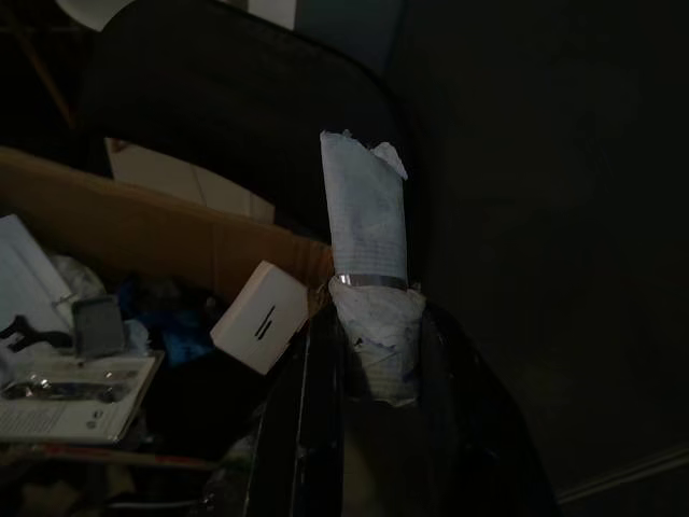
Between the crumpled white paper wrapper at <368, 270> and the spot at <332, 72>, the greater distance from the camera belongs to the spot at <332, 72>.
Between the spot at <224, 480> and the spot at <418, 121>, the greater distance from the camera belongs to the spot at <418, 121>.
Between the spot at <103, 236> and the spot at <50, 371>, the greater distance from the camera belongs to the spot at <103, 236>.
